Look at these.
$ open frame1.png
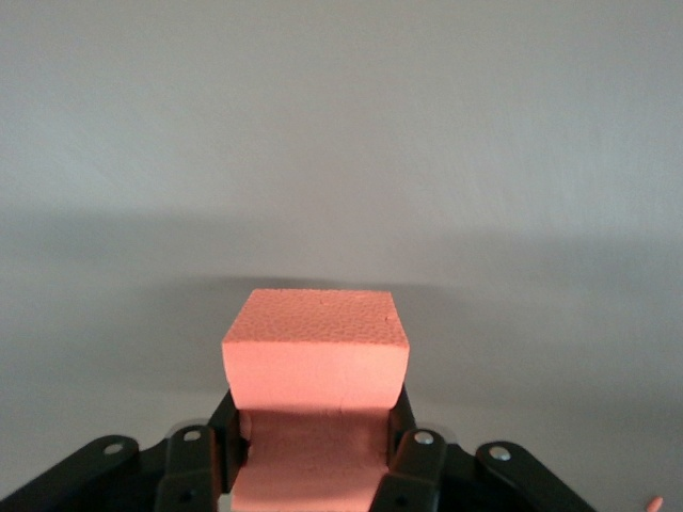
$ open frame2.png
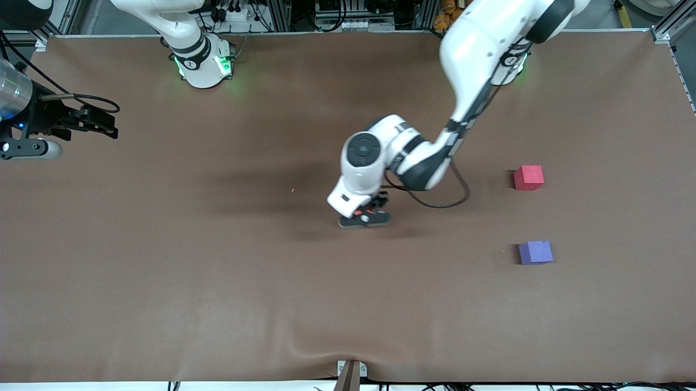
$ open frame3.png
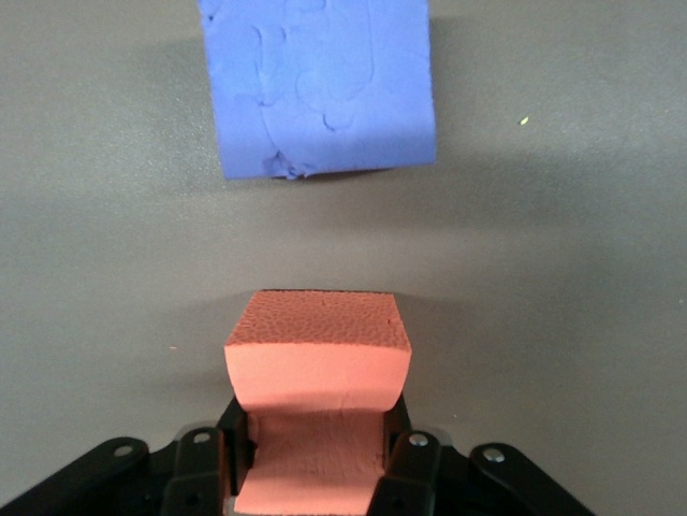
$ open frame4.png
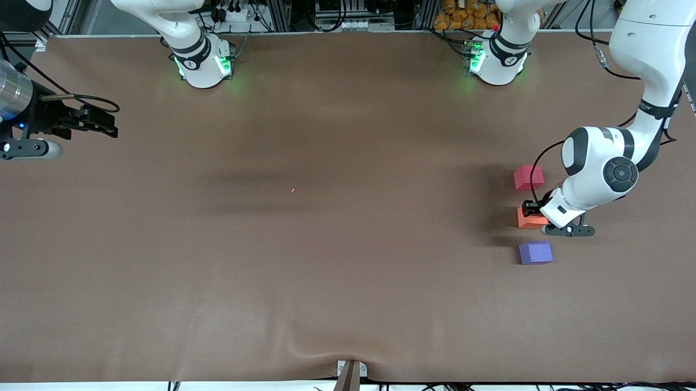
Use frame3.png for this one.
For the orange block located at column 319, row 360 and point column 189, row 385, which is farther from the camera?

Point column 189, row 385 is further away.

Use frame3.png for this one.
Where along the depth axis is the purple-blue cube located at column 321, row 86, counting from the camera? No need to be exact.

Looks like 112 millimetres.

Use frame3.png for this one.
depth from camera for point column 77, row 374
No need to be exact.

Roughly 195 millimetres from the viewpoint.

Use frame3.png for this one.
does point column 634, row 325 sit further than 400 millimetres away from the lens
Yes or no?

No.

